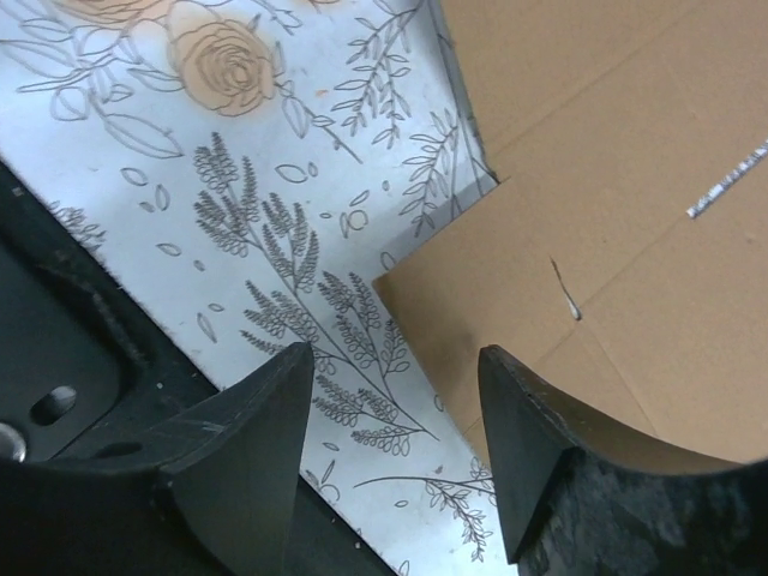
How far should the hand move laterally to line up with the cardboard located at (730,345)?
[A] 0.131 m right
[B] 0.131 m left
A
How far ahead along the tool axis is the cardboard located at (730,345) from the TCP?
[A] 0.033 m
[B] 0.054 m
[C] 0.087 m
A
